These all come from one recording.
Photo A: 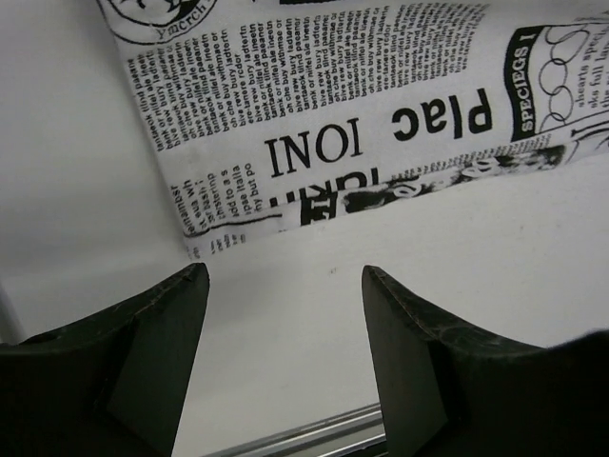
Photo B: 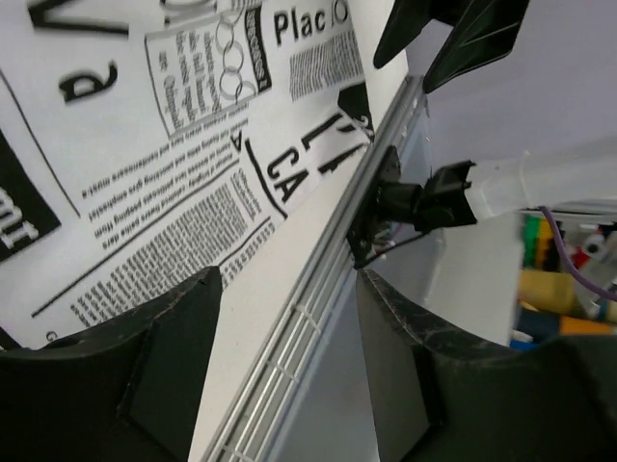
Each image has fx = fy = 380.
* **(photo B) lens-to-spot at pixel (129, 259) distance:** 21.3 cm.
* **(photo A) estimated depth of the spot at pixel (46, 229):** 15.5 cm.
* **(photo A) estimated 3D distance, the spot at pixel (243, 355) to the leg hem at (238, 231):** 8.4 cm.
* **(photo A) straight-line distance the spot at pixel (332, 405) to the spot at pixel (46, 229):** 21.8 cm.
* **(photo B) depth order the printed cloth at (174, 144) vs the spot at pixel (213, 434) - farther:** The spot at pixel (213, 434).
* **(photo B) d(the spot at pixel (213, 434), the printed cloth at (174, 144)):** 25.8 cm.
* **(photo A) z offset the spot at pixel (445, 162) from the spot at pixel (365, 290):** 5.9 cm.
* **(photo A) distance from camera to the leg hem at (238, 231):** 18.3 cm.
